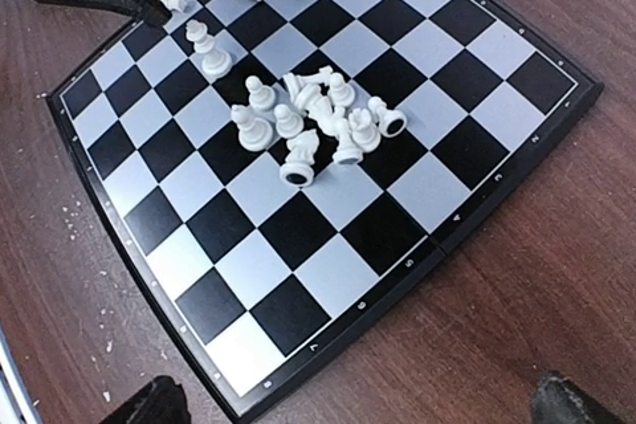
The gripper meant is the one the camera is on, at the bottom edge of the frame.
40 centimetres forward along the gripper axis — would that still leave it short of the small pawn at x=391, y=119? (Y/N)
N.
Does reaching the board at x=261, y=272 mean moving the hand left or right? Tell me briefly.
From what I can see, left.
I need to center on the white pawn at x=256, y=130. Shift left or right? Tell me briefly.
left
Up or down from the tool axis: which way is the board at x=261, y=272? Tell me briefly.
It's down.
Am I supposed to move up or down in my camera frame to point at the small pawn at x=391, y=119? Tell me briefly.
Up in the wrist-cam view.
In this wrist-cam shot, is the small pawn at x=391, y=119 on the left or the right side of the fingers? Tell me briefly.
Right!
